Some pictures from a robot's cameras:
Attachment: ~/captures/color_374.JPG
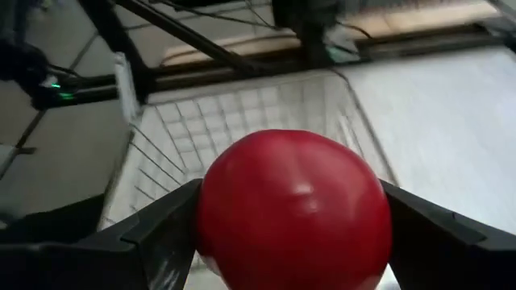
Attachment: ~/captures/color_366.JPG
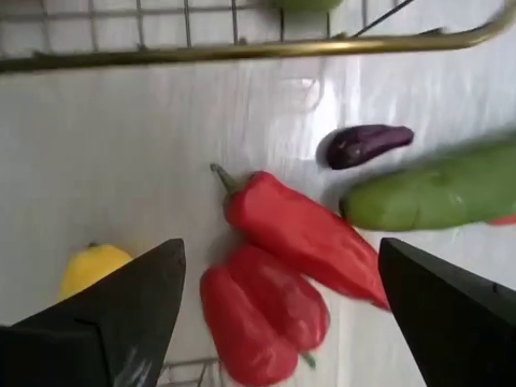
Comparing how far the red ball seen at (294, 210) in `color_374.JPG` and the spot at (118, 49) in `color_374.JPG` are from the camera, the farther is the spot at (118, 49) in `color_374.JPG`.
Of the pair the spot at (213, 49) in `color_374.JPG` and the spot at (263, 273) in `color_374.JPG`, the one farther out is the spot at (213, 49) in `color_374.JPG`.
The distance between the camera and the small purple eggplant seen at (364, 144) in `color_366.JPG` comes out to 20.9 cm.
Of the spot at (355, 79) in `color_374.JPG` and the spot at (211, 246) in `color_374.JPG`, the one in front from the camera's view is the spot at (211, 246) in `color_374.JPG`.
